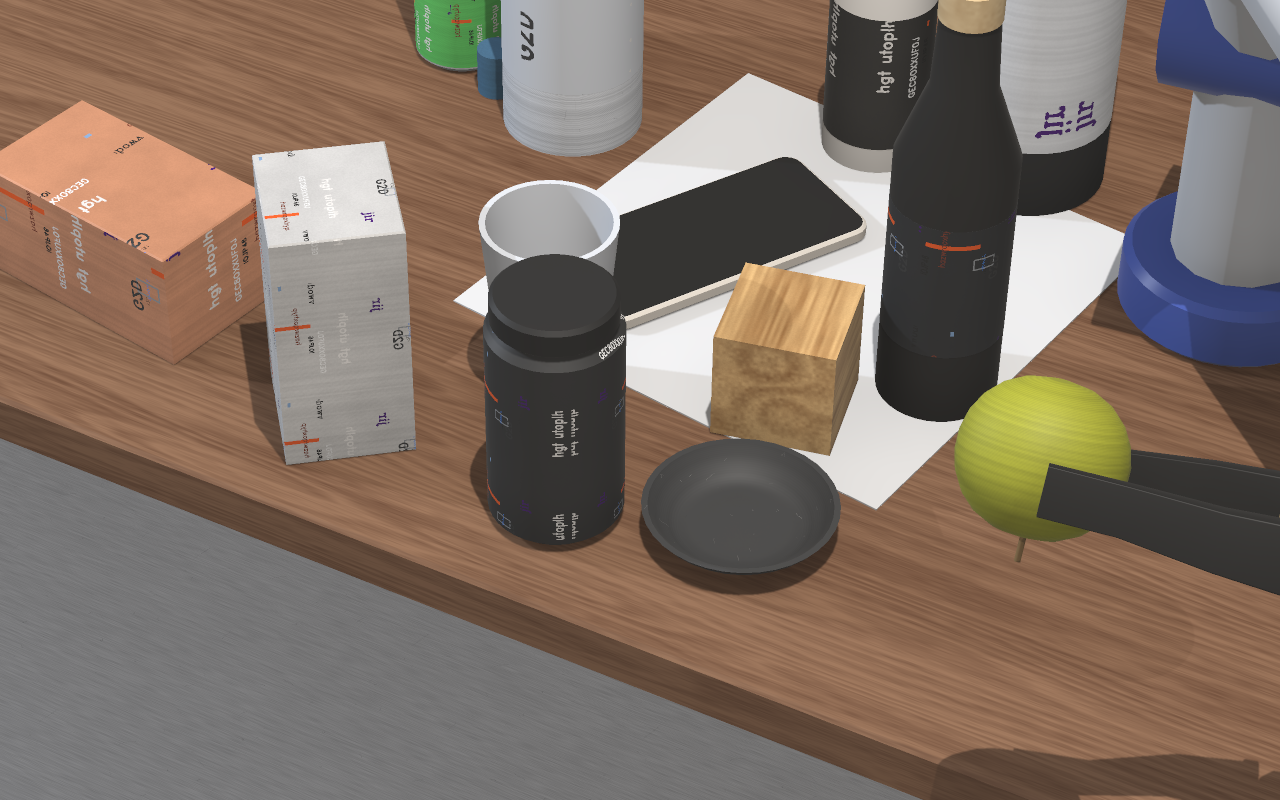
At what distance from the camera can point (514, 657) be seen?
253.6 cm

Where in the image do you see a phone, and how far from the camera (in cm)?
(727,234), 159.3 cm

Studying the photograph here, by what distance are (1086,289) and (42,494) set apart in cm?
134.3

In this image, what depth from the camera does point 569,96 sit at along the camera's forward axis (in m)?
1.63

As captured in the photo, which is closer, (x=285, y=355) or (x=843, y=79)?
(x=285, y=355)

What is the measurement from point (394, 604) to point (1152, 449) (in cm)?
119.8

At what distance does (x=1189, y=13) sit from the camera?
56.22 inches

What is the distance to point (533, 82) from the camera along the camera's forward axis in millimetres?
1635

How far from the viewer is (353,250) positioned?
139.2cm

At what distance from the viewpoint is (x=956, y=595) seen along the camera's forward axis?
140.3 cm

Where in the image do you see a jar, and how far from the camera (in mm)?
(555, 399), 1361 mm

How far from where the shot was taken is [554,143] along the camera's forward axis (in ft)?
5.43

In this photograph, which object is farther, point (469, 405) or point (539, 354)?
point (469, 405)

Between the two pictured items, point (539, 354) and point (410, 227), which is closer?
point (539, 354)

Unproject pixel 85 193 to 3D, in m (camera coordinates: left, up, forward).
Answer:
(0.273, 0.102, 1.520)

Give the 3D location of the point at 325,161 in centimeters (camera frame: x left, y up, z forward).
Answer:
(14.6, 11.1, 143.1)

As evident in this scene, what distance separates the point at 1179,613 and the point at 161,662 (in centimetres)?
130.3

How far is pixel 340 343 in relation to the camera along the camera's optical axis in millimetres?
1424

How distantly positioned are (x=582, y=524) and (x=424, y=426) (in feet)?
0.38
